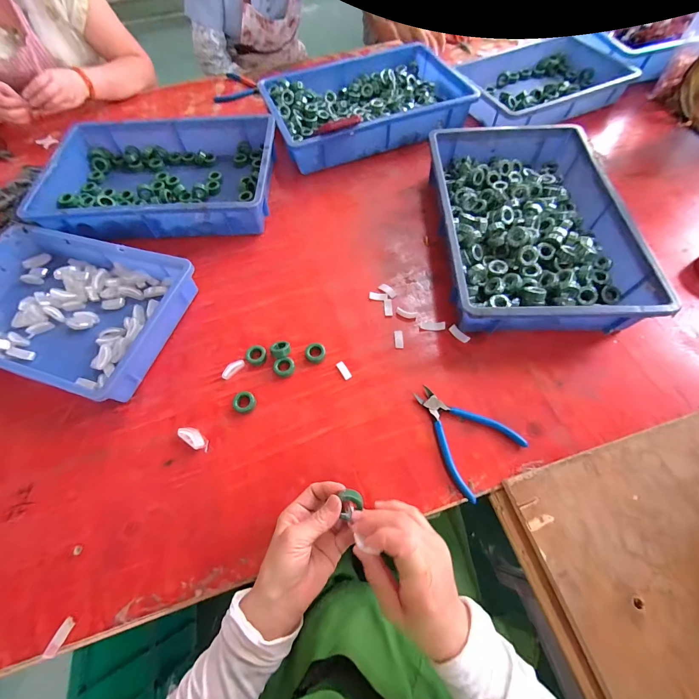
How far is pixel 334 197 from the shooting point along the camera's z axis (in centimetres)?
66.9

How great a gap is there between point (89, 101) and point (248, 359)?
35.94 inches

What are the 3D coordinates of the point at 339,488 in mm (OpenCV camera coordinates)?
(-11, 152, 354)

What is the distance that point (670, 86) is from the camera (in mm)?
769

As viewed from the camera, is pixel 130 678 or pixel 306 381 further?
pixel 130 678

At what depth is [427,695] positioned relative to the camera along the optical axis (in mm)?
354

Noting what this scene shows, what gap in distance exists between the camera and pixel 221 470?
429 mm

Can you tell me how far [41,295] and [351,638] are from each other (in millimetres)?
694

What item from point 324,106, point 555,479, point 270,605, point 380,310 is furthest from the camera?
point 324,106

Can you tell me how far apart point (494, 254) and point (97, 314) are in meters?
0.676

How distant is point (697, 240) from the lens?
58.8 centimetres

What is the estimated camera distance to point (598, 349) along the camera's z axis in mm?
490

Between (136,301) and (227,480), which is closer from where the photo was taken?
(227,480)

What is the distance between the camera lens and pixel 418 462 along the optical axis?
1.397ft

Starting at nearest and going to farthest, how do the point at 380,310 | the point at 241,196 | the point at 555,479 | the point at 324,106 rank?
the point at 555,479 → the point at 380,310 → the point at 241,196 → the point at 324,106

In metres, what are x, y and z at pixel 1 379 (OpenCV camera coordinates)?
(-0.552, 0.047, 0.515)

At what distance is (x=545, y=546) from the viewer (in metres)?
0.371

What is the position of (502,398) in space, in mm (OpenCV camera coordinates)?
(217, 69, 459)

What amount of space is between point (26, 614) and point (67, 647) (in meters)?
0.066

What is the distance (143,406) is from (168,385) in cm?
4.3

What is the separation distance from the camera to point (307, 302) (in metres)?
0.557

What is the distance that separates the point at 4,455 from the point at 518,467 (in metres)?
0.700

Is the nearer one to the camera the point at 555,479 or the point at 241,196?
the point at 555,479
